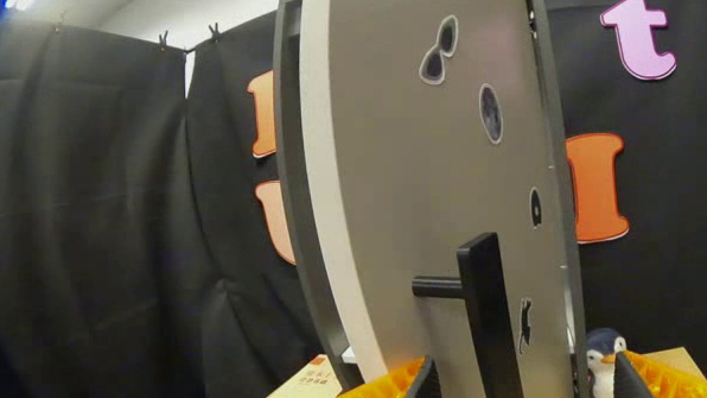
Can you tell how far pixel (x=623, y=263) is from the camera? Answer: 0.736 m
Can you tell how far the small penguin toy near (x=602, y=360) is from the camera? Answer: 0.536 m
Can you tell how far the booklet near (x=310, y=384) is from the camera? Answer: 0.798 m
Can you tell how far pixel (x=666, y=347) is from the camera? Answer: 0.684 m
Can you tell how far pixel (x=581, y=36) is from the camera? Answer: 0.742 m
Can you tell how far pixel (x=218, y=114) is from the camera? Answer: 1.246 m
